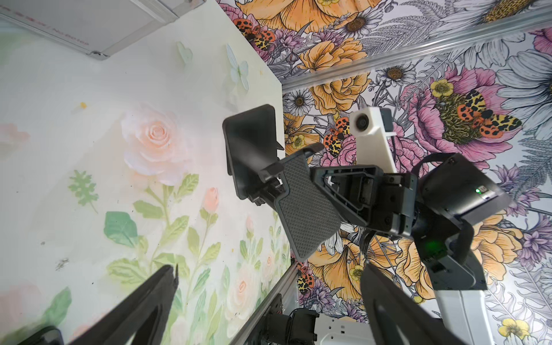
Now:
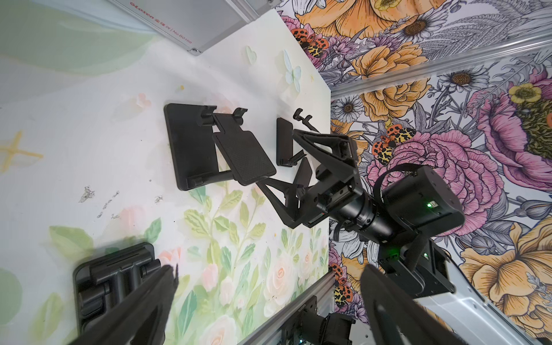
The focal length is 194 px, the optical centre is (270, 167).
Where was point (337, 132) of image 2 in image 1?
[291, 126]
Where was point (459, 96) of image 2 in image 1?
[393, 90]
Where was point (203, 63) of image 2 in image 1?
[114, 69]
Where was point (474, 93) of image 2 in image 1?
[405, 87]
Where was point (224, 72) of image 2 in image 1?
[149, 77]
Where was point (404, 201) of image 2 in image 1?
moved
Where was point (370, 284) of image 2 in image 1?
on the gripper
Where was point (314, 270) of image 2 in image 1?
[277, 269]
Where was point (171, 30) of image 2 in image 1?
[49, 27]
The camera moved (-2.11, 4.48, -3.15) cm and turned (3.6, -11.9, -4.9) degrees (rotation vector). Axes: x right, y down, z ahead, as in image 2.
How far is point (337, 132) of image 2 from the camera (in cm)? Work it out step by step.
Match in image 1: (291, 126)
Lens distortion: small
Corrected for the turn = (291, 126) rotated by (-3.6, 11.9, 4.9) degrees = (336, 141)
Disparity in y = 141 - 132 = 9 px, too small to triangulate
Estimated depth: about 86.0 cm
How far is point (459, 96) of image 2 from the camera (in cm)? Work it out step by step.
Match in image 1: (393, 90)
Lens distortion: small, but non-square pixels can throw off triangulation
Estimated depth: about 64.8 cm
